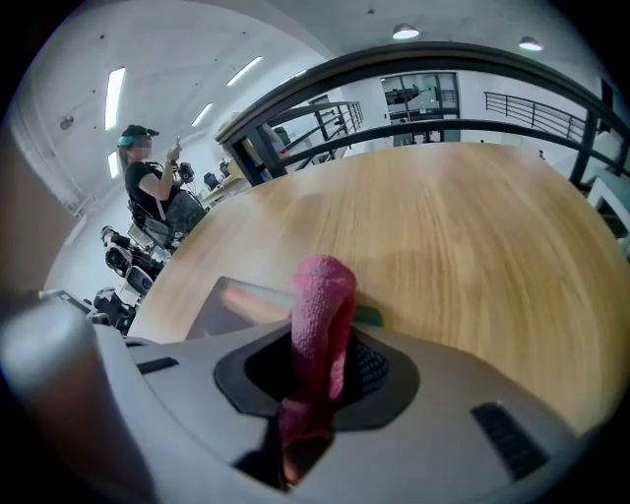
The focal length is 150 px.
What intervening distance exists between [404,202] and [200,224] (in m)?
0.695

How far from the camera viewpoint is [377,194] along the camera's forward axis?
0.205 metres

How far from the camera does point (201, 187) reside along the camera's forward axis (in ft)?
13.937

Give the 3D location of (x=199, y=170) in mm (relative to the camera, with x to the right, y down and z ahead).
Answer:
(-4179, -2621, 4026)

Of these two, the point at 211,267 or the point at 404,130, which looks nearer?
the point at 211,267

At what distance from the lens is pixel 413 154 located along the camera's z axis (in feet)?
0.834

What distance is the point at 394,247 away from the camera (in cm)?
13.8

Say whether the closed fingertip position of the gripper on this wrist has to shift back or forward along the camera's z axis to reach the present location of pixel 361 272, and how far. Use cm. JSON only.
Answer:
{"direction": "forward", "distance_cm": 2.9}

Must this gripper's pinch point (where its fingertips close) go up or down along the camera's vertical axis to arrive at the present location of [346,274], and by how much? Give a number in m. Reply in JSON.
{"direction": "up", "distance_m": 0.034}

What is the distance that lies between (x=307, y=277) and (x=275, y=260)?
0.114 meters

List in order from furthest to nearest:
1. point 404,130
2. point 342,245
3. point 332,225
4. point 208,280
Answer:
point 404,130 > point 208,280 > point 332,225 > point 342,245

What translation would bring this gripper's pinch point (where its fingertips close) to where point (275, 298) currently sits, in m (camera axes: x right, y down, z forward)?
(-0.040, 0.004, 0.044)

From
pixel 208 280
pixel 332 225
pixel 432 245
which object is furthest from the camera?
pixel 208 280

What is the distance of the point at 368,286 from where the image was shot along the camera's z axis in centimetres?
12.3

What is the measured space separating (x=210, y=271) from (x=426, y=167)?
437 mm

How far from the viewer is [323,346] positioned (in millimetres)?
77

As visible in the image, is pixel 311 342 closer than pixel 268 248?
Yes

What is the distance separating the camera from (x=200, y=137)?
3607mm

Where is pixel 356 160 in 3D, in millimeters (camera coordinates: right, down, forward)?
(91, -202, 320)

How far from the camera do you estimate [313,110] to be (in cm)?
111.0

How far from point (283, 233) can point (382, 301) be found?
169mm

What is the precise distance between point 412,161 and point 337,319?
305 mm

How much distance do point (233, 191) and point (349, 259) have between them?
125.3 centimetres

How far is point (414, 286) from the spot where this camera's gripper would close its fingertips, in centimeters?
8.8

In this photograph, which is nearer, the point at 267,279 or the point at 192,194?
the point at 267,279

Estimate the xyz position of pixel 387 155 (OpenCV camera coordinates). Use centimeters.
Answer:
(15.6, -20.6, 28.8)

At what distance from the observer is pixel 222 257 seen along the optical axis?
0.255 meters
